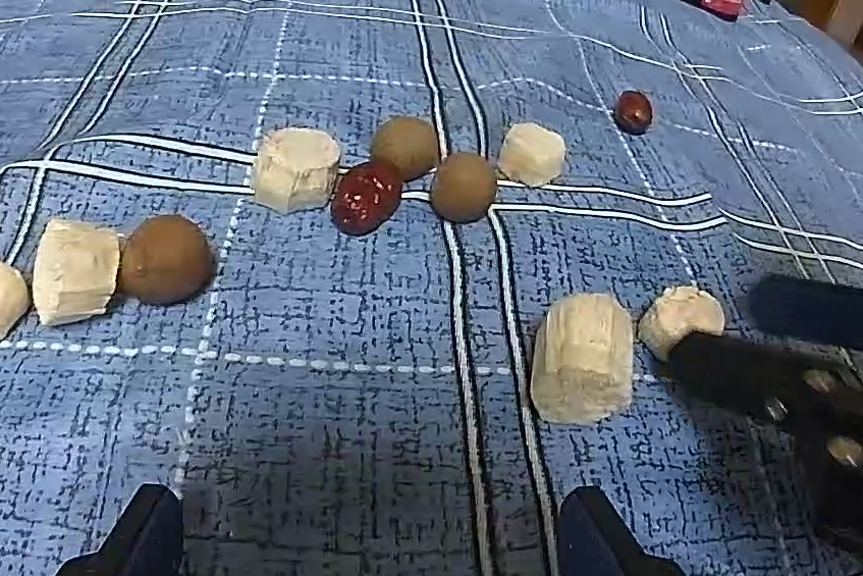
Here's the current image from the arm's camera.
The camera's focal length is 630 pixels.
- With fingers that open to 50 mm, is the rough brown round fruit at 165,266 narrow enough for the gripper to close around it?
- yes
- Which direction, right or left, gets the dark red date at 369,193 over to the rough brown round fruit at 165,266?
- left
- Is the dark red date too wide to fit in the gripper, which opens to 9 mm?
- yes
